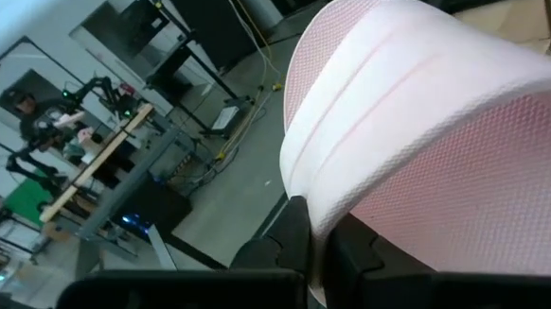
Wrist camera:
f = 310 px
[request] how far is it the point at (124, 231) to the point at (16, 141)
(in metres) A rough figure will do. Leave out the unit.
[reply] 1.4
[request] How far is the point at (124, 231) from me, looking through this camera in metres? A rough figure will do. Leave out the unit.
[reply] 2.9
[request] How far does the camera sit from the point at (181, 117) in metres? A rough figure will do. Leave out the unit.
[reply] 3.8
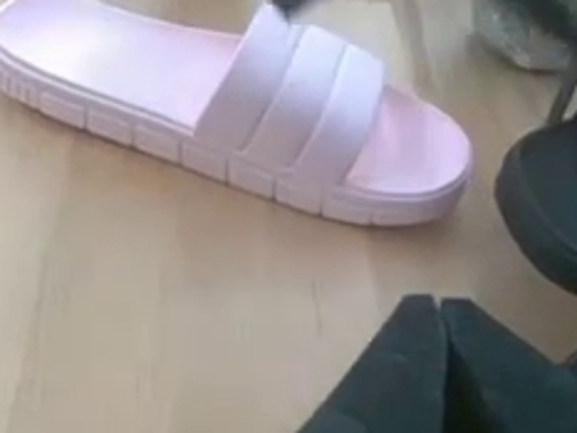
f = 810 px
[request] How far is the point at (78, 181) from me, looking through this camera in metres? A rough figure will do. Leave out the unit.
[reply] 0.4
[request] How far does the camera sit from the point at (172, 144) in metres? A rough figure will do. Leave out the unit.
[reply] 0.4
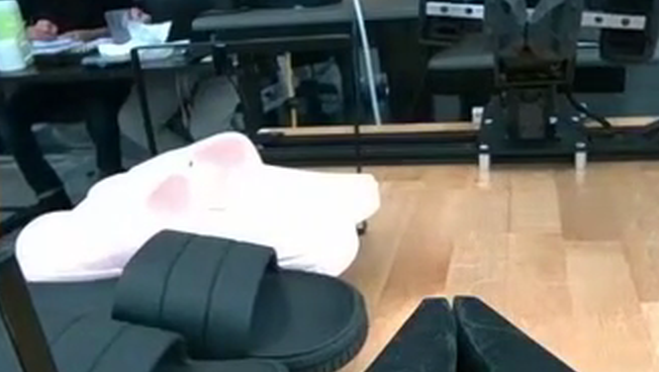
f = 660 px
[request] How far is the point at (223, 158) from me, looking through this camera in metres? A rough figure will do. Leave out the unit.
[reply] 0.6
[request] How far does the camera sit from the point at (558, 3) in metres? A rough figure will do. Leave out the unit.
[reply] 0.5
